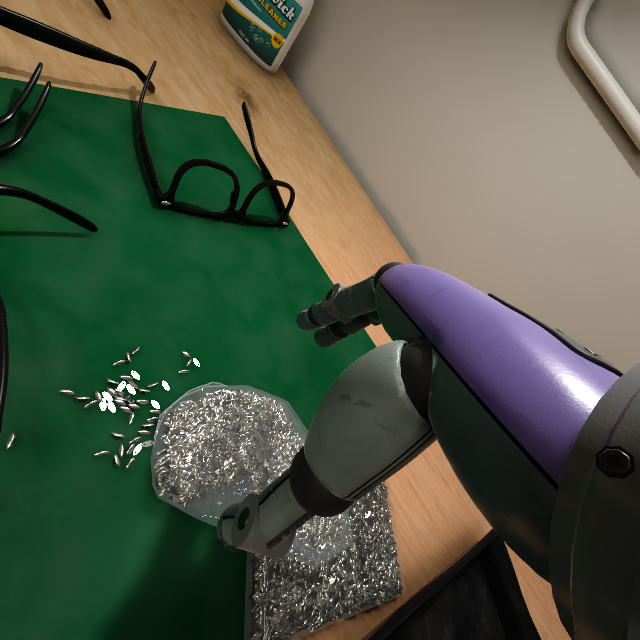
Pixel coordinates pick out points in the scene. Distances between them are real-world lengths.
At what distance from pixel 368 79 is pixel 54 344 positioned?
56.6cm

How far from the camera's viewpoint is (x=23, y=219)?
0.672 feet

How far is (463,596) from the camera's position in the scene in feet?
0.981

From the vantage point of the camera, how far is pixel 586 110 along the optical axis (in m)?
0.395

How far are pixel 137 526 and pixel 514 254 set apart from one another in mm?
541

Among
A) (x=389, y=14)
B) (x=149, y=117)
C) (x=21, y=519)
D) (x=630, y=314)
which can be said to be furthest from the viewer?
(x=389, y=14)

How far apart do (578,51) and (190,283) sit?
1.634 feet

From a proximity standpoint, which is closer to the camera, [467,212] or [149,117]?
[149,117]

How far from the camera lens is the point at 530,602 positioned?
358mm

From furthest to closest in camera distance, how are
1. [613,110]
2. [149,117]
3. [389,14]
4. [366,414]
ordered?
[389,14], [613,110], [149,117], [366,414]

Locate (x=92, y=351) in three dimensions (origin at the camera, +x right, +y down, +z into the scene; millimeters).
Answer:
(-137, 19, 197)

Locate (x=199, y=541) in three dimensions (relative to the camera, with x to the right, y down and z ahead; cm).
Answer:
(-7.0, 12.8, 18.9)

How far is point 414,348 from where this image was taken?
84 millimetres

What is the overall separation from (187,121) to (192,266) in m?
0.186

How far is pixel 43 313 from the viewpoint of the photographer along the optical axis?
0.190 m

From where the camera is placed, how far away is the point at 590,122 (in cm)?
39.7

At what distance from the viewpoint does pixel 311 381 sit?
0.972 feet

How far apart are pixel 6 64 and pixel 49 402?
0.863 ft

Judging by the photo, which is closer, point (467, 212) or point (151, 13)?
point (151, 13)

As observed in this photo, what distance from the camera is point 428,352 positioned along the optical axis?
3.20 inches

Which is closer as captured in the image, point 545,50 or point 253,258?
point 253,258

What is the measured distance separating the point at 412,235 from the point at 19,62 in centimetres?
50.4

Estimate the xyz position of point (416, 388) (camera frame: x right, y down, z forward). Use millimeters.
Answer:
(23, 17, 79)
